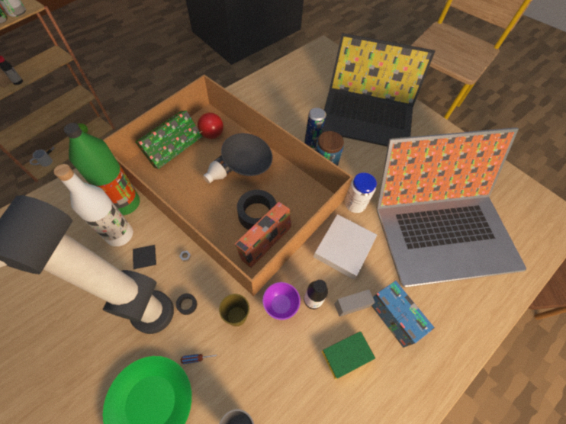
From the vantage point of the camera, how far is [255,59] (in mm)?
2615

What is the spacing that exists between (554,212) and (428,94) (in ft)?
5.675

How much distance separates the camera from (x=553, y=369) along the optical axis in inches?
63.06

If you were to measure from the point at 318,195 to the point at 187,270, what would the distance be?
1.442 feet

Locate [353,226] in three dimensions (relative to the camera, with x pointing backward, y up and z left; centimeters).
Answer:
(-93.4, -4.2, -19.7)

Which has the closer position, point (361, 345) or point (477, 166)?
point (361, 345)

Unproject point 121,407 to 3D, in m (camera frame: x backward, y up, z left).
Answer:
(-0.717, -0.429, 0.354)

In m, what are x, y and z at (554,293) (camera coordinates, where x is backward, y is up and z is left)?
(-1.305, -0.316, -1.049)

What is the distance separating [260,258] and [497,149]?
0.721 meters

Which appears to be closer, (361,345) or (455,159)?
(361,345)

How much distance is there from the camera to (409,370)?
79.1 cm

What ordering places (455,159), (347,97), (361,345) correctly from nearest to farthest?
(361,345) < (455,159) < (347,97)

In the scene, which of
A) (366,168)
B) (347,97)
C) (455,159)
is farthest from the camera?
(347,97)

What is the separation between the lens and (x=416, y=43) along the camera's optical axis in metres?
2.047

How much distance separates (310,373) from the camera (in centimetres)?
77.6

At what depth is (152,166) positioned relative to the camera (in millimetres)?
1039

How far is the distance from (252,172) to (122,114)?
1.734 m

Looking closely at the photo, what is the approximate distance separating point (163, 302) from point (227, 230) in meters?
0.255

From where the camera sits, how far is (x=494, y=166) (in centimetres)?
96.5

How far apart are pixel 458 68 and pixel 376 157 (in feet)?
4.196

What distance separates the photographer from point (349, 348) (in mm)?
781

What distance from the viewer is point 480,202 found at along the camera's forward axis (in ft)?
3.348

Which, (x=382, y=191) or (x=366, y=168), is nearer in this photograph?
(x=382, y=191)
